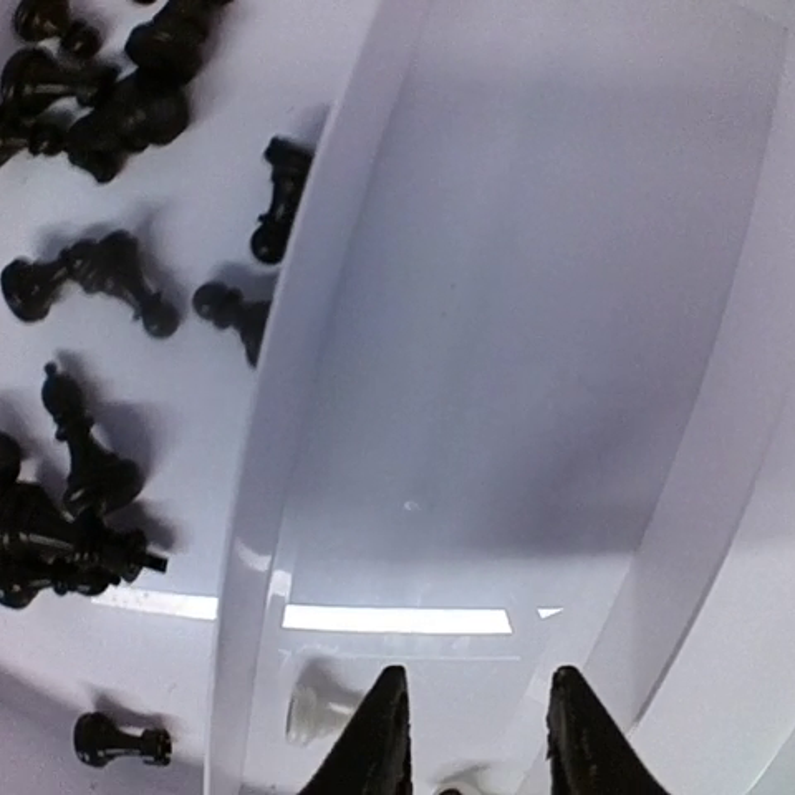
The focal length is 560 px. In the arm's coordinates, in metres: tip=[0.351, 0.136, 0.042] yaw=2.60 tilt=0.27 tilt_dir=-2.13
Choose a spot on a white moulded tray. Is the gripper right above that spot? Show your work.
White moulded tray: pixel (623, 401)
Spot straight below the gripper: (479, 616)
Gap right in the picture ≈ 0.031 m
Gap up in the picture ≈ 0.050 m
Picture right, in the arm's axes = (cos(yaw), sin(yaw)) = (cos(2.60), sin(2.60)) = (-0.857, 0.516)
Picture up, in the arm's axes = (-sin(yaw), cos(yaw)) = (-0.516, -0.857)
Move = gap right * picture right + gap up * picture up = 0.031 * (-0.857, 0.516) + 0.050 * (-0.516, -0.857) = (-0.052, -0.027) m
Target = tip + move = (0.351, 0.136) + (-0.052, -0.027) = (0.299, 0.109) m
Length of the move = sqrt((-0.052)^2 + (-0.027)^2) = 0.059 m
Lined up (within 0.02 m)? 0.059 >= 0.02, so no
